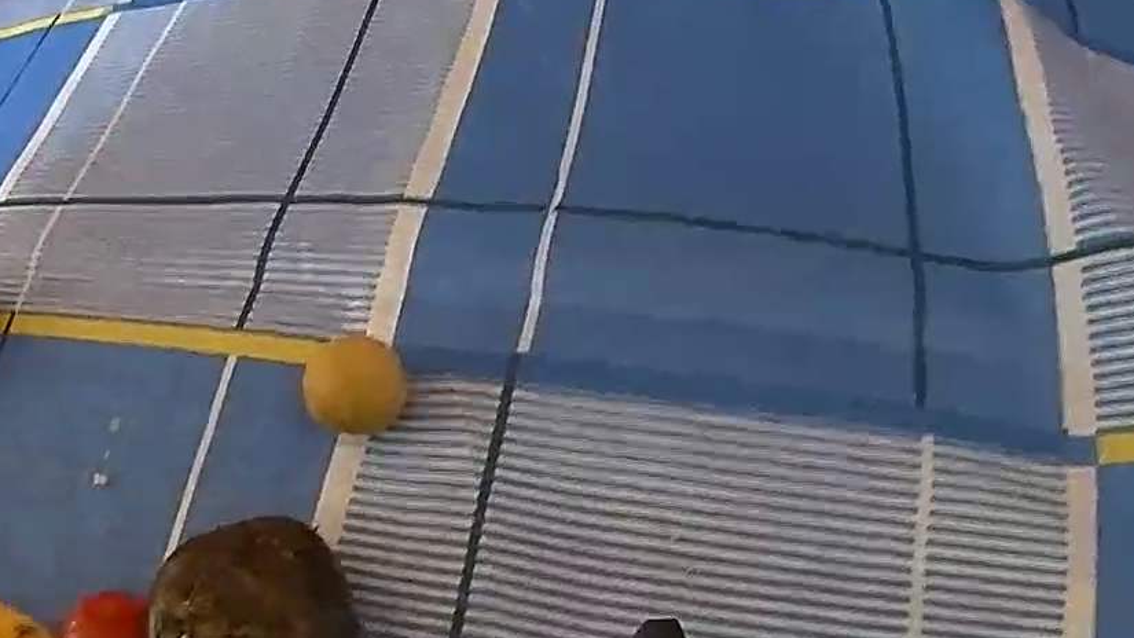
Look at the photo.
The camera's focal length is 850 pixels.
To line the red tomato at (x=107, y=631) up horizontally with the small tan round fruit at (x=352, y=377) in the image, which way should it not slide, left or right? left
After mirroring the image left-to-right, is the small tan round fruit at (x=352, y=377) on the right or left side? right
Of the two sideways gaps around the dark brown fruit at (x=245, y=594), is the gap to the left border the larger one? no
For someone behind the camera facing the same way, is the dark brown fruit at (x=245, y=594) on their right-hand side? no
